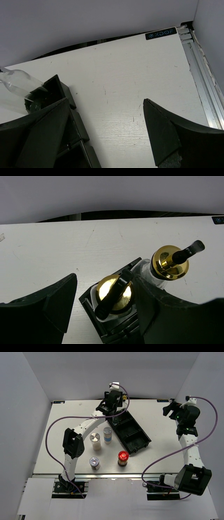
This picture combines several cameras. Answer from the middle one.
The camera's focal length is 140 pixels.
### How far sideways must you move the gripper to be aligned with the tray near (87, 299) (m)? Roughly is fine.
left by 0.05 m

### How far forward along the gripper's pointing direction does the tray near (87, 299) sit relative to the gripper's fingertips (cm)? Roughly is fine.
6 cm

